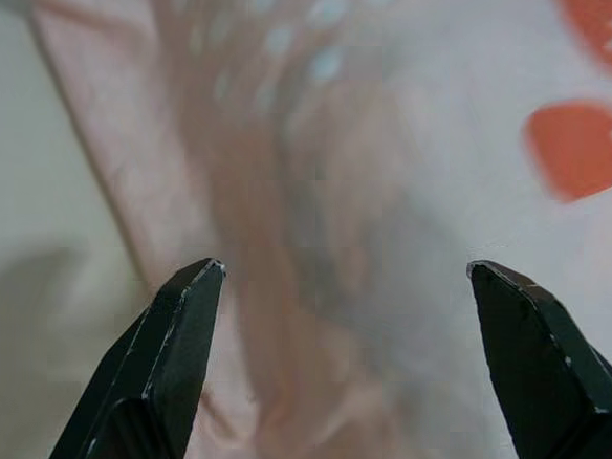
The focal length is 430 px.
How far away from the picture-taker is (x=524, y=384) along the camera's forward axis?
3.25 inches

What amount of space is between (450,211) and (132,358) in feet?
0.359

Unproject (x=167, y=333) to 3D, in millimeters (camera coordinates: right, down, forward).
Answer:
(-25, 19, 78)

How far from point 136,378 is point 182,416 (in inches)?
0.72

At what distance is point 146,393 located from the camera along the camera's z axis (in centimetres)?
6.9

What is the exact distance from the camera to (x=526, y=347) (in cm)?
8.2

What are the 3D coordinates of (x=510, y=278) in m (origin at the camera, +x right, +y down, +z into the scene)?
(0.046, 0.011, 0.094)

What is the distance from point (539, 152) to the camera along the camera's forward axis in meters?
0.144

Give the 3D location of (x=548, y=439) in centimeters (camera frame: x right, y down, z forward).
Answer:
(4.3, 3.7, 7.4)

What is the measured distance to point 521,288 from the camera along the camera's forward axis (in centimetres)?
8.8

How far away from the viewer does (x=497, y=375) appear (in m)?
0.097

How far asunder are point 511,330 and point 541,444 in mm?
22

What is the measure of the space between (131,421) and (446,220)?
112 mm

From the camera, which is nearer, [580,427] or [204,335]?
[580,427]

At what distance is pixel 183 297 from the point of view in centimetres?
8.6

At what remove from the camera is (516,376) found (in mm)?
86

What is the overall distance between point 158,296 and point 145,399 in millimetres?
22

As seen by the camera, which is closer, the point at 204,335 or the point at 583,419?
the point at 583,419

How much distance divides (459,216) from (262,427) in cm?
11.6

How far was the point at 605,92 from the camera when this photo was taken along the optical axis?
0.147 metres
